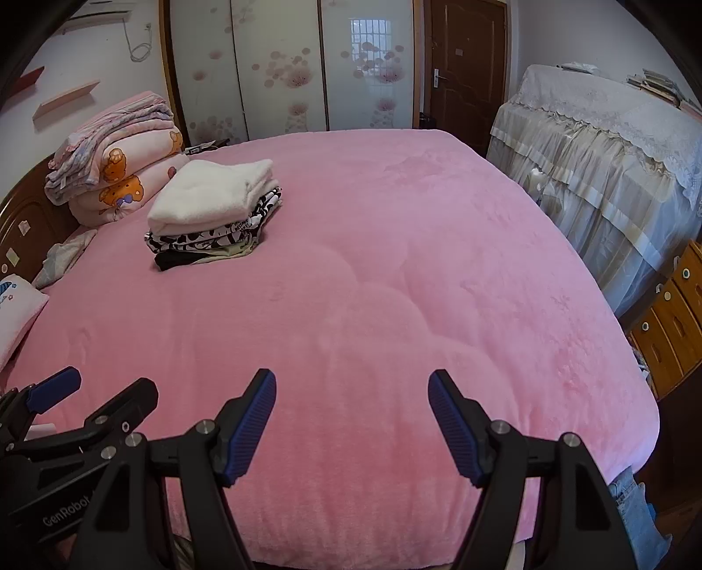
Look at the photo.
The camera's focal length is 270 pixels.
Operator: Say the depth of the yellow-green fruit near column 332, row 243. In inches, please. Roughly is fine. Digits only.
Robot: Yellow-green fruit not found.
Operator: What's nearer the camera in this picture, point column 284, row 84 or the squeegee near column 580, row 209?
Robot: Not in this picture.
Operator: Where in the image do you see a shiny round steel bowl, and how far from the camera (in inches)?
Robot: No shiny round steel bowl in view.
